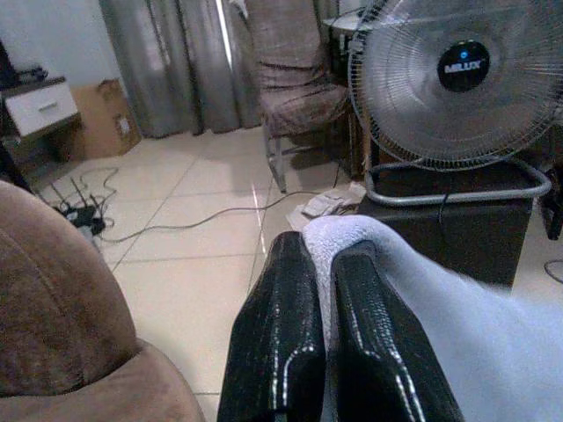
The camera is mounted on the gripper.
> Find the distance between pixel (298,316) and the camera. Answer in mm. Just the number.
64
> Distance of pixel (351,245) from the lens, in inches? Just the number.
3.4
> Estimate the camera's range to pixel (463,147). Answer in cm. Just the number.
82.3
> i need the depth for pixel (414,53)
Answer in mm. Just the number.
755
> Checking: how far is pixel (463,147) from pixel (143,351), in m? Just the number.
0.773
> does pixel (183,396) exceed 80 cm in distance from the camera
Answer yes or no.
No
